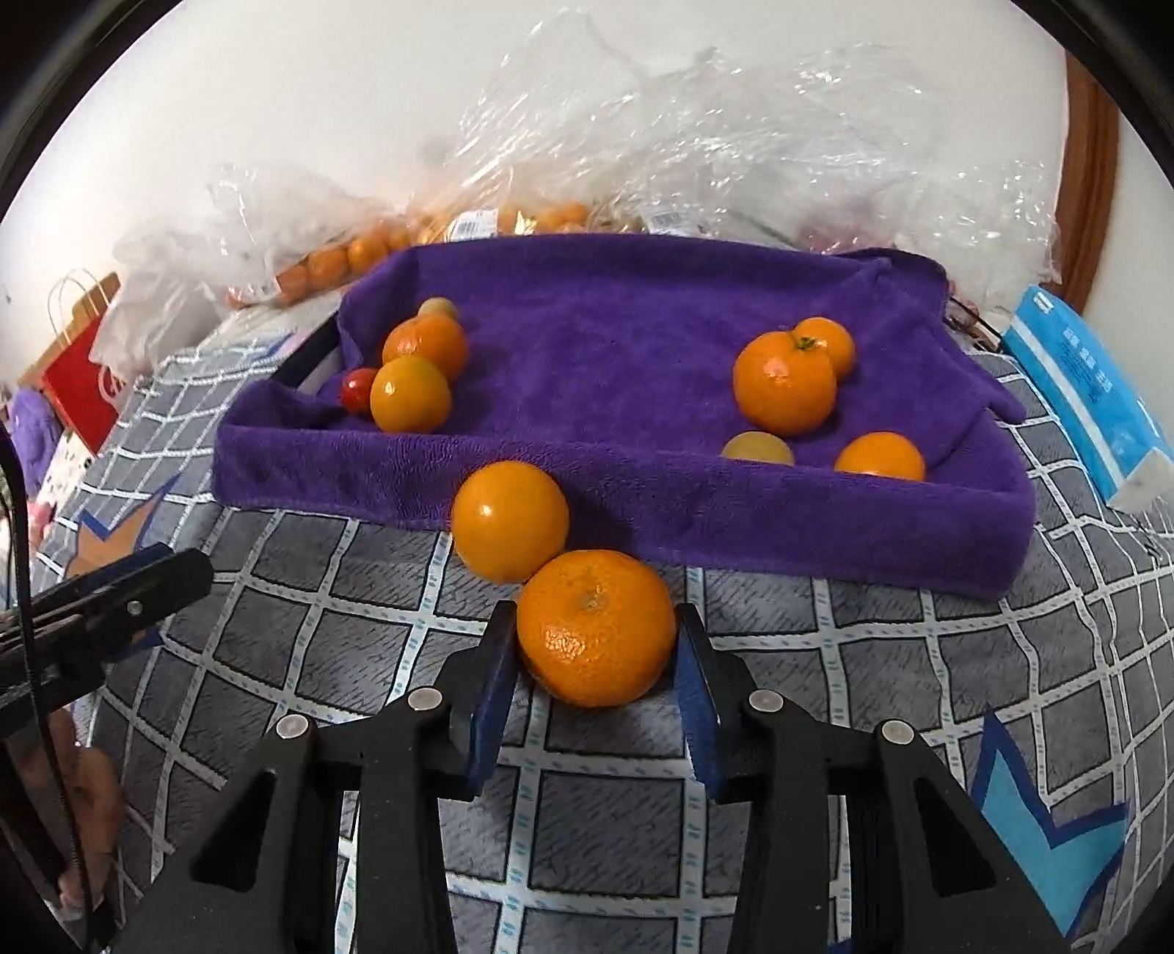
(1) Need the farther of the purple towel near x=605, y=343 and the orange near x=596, y=624 from the camera.
[A] the purple towel [B] the orange
Solution: [A] the purple towel
(2) Any idea how wide the orange near x=596, y=624 is?
[A] 1.8 cm [B] 3.8 cm
Solution: [B] 3.8 cm
